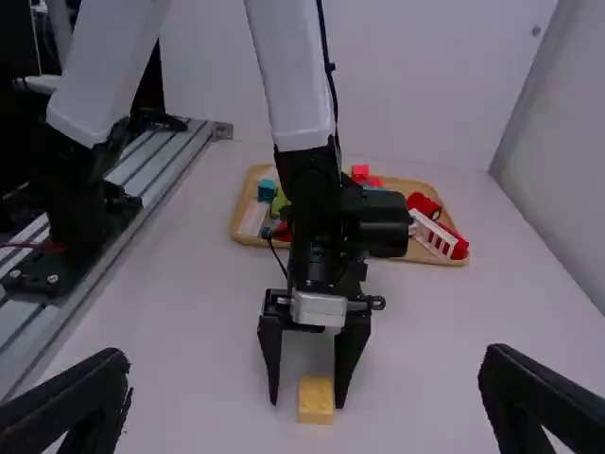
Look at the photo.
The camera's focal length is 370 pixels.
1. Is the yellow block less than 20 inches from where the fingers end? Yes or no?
Yes
